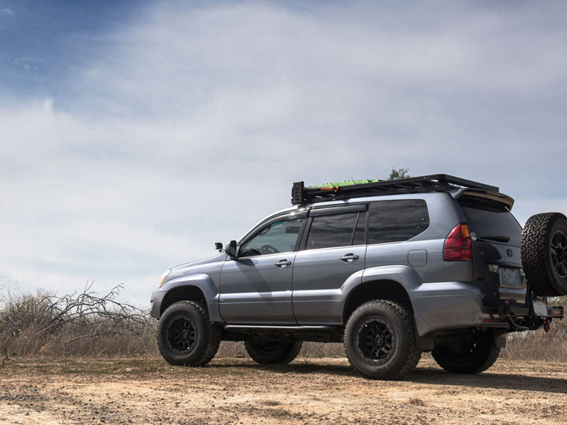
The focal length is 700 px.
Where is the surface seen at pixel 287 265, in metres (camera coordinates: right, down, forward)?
(0.05, 0.65, 8.56)

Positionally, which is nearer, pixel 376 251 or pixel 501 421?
pixel 501 421

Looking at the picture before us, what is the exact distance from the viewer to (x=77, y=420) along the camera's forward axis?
4897mm

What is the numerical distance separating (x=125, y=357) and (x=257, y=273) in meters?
3.98

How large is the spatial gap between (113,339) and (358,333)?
21.2 ft

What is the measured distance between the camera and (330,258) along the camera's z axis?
321 inches

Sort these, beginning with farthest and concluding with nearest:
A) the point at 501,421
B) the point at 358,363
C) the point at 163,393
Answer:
the point at 358,363 > the point at 163,393 > the point at 501,421

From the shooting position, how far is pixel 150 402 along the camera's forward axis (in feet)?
19.0

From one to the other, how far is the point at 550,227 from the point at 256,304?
356 cm

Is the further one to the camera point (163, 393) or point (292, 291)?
point (292, 291)

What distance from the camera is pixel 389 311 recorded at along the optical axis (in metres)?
7.40

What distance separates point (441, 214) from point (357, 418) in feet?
9.53

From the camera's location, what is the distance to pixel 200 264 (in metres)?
9.64

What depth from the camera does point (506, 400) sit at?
20.7 ft

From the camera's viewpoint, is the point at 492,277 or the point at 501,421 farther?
the point at 492,277

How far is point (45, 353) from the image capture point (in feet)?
38.5

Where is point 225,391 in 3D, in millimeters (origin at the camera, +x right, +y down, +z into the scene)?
(-545, 1696, 6528)

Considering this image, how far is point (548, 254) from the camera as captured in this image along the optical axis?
7.26 meters

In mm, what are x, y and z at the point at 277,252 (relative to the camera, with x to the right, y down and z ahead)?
(-76, 514, 8852)

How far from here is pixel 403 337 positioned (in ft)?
23.9

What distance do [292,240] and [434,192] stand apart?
1.99m

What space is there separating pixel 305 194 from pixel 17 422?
16.4 ft

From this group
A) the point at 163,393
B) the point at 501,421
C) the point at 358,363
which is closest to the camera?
the point at 501,421
